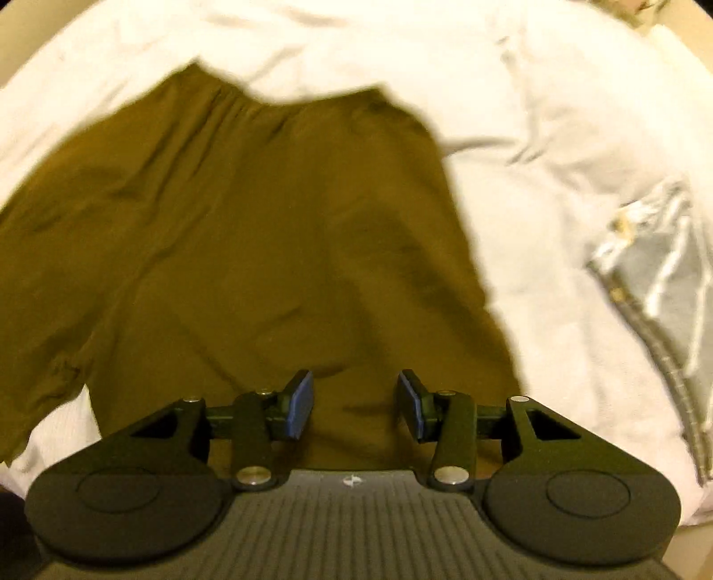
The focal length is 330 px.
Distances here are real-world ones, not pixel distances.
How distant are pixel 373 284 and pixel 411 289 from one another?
2.4 cm

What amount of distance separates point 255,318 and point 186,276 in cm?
5.7

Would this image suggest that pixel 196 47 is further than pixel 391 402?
Yes

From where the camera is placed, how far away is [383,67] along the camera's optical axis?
0.331 metres

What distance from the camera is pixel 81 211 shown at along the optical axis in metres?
0.198

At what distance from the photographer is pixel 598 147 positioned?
0.297m

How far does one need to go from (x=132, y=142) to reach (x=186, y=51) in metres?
0.228

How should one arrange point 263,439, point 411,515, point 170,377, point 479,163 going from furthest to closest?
1. point 479,163
2. point 170,377
3. point 263,439
4. point 411,515

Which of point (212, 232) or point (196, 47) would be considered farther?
point (196, 47)

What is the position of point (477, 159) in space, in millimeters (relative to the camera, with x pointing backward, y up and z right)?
(-294, 146, 120)

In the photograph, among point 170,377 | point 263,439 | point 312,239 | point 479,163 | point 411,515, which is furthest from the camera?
point 479,163

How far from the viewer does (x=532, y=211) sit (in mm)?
273

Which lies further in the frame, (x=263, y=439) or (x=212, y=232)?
(x=212, y=232)

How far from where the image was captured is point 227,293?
19.1cm

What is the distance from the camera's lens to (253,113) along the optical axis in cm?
26.6

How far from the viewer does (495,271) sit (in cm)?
23.9

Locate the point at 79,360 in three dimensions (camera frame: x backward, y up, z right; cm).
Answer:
(-16.3, -3.7, -18.9)

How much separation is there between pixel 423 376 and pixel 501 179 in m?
0.217

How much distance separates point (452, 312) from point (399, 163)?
5.07 inches

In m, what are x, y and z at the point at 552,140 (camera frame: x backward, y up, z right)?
(-0.318, 0.202, 0.238)

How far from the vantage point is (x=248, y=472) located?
0.187ft

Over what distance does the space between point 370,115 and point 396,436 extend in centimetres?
27.7

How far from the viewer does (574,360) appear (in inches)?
8.53
